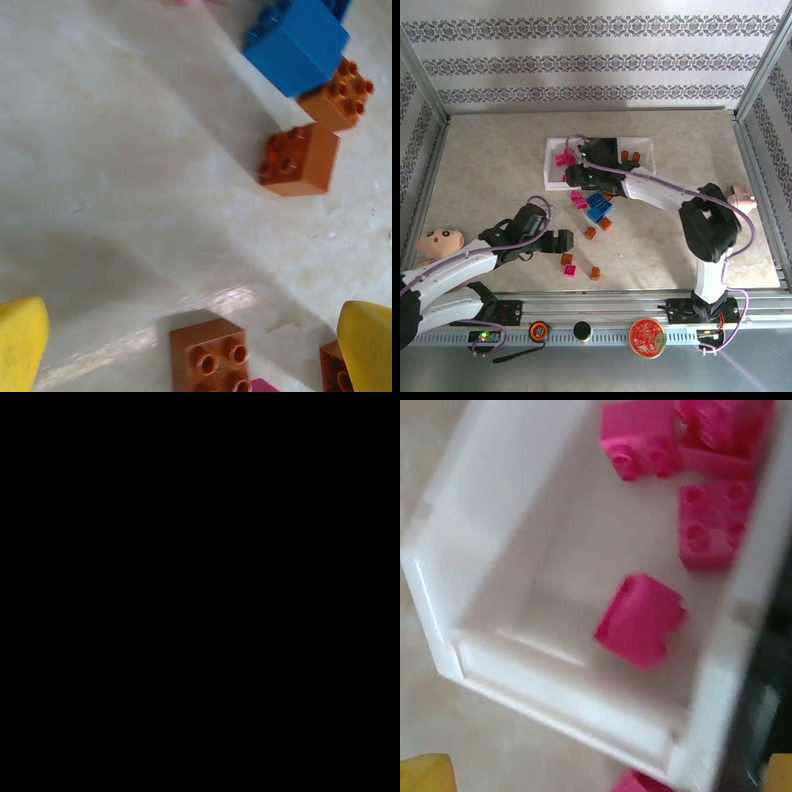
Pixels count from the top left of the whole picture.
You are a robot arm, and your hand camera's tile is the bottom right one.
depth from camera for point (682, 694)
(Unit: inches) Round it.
8 inches

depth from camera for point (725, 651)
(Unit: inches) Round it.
5 inches

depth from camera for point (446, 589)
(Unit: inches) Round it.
7 inches

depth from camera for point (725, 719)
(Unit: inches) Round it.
5 inches

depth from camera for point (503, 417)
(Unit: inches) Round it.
7 inches

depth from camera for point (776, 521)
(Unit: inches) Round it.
5 inches

